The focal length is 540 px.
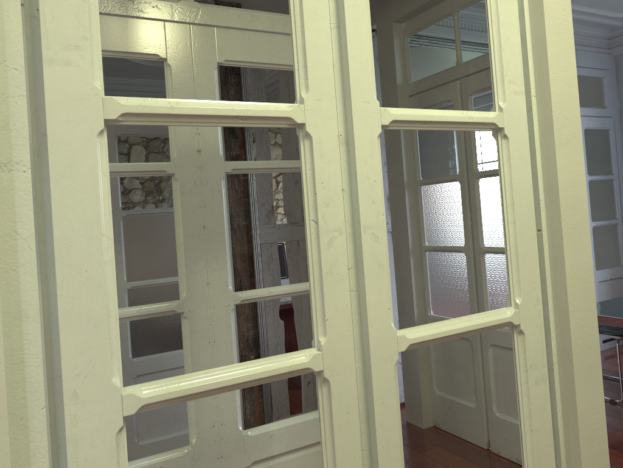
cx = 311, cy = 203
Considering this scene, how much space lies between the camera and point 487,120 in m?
1.18

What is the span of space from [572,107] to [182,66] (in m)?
1.15

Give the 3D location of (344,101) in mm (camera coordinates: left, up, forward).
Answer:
(-63, 195, 1029)

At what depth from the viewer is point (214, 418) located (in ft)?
5.64

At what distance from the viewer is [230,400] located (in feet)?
5.74

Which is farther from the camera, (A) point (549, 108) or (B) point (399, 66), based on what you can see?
(B) point (399, 66)

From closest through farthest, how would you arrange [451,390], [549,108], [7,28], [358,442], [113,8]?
[7,28] < [358,442] < [549,108] < [113,8] < [451,390]

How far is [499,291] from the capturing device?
9.87 feet

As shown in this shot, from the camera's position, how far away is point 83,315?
77 centimetres

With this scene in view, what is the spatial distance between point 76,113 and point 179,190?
3.07 ft

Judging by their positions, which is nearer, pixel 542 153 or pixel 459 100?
pixel 542 153

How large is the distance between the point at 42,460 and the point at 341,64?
2.63 feet

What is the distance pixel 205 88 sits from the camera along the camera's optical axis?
1.77 m

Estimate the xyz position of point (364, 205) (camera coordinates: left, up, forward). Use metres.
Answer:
(-0.10, 0.00, 1.01)

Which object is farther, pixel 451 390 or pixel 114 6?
pixel 451 390

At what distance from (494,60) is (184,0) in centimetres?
104

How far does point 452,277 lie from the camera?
3326 mm

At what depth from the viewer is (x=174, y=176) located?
1704 mm

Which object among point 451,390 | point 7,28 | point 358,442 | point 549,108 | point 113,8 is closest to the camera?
point 7,28

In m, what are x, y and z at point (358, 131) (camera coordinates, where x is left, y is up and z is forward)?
(-0.09, 0.14, 1.01)

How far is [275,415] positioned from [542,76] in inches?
113

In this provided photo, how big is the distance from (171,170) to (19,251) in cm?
98

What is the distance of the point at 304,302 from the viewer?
11.9ft
